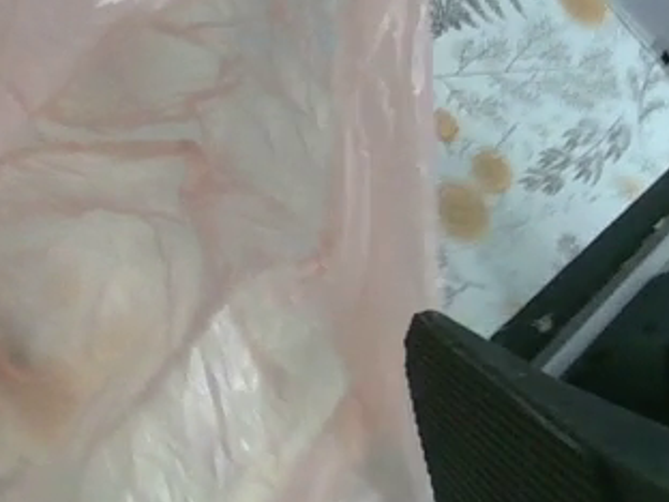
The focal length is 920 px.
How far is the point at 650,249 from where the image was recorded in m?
0.616

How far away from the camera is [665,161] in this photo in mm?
653

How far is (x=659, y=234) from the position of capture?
0.627 m

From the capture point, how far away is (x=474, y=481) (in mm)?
128

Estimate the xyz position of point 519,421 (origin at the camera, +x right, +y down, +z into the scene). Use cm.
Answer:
(2.0, 1.9, 11.2)

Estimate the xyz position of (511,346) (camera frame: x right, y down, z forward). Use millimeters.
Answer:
(95, 52, 542)

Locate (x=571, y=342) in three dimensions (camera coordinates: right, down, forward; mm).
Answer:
(130, 51, 555)

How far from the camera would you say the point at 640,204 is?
630 mm

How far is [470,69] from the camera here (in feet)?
1.978

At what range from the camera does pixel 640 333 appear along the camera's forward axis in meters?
0.560

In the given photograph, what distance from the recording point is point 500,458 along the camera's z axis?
0.388 feet

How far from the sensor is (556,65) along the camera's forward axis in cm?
64.0
